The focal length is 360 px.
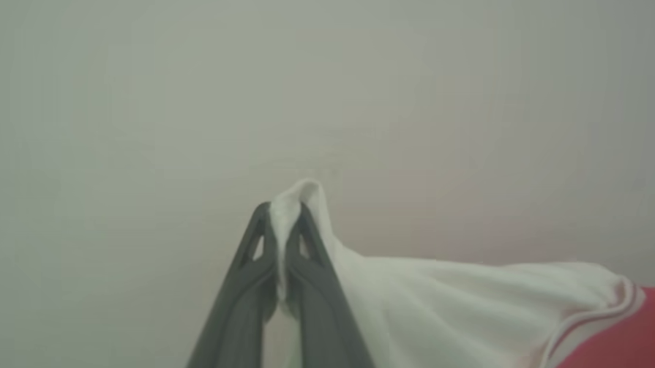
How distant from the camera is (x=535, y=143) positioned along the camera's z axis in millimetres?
317

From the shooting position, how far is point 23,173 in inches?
10.75

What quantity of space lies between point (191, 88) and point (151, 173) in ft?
0.260

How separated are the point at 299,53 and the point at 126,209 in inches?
7.73

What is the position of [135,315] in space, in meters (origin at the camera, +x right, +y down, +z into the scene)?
(-0.189, 0.129, 0.331)

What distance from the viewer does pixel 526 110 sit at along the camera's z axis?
308 millimetres

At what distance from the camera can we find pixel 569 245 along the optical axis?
1.176 feet

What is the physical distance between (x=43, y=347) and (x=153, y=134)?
265 millimetres

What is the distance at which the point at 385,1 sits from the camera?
308 millimetres

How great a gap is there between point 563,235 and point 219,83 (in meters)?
0.341

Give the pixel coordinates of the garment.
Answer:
[456,315]

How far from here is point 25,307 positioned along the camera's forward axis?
0.316 m

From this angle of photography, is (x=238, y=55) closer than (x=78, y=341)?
Yes

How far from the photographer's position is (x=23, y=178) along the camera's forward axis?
27.4 cm

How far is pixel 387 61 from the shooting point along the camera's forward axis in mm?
286

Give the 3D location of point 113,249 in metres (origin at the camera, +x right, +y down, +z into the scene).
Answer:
(-0.194, 0.060, 0.306)
